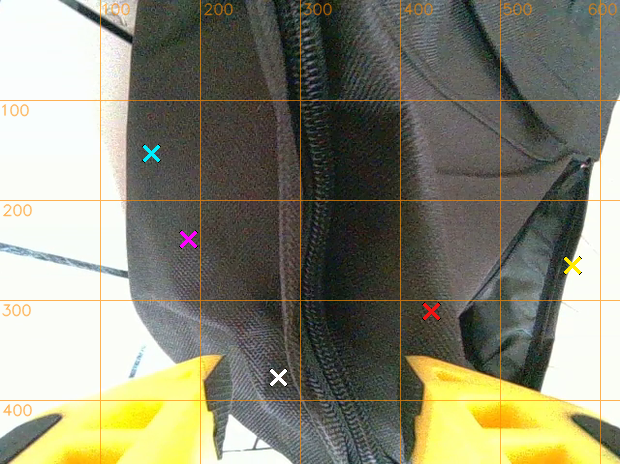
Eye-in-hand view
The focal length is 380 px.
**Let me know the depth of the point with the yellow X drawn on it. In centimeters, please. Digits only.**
56.6

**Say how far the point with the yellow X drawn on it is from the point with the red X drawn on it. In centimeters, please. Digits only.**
58.0

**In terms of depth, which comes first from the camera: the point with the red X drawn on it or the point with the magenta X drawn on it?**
point with the red X drawn on it

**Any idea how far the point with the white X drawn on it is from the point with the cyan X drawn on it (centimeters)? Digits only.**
9.6

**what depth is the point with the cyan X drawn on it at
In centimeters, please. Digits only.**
14.7

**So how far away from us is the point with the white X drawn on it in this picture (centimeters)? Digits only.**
11.4

